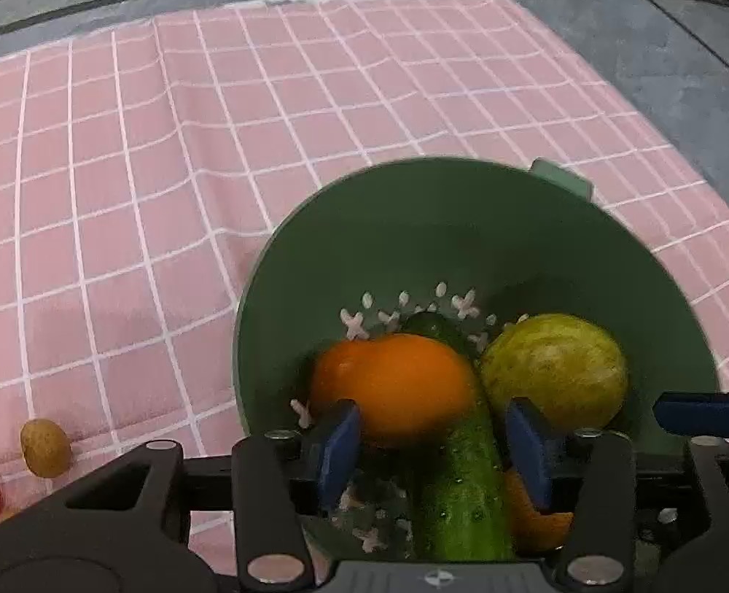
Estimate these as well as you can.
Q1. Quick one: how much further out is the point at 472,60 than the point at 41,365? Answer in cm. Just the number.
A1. 20.0

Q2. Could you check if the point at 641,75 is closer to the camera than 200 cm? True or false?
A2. True

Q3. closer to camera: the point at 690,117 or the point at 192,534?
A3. point at 192,534

